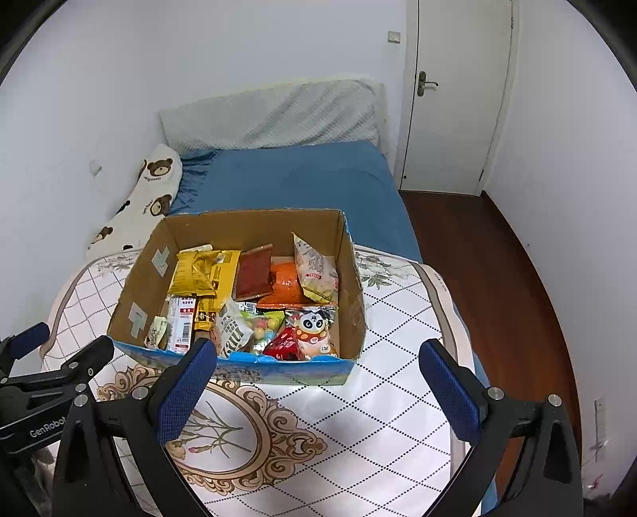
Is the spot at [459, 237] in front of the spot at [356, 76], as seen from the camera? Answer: No.
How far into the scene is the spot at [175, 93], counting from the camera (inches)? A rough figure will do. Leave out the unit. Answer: 46
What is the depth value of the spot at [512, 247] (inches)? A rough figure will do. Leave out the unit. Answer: 60
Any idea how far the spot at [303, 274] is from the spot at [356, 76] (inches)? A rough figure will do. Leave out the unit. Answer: 58
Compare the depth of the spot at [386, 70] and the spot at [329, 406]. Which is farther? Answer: spot at [386, 70]
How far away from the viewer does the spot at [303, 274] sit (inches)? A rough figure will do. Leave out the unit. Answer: 15
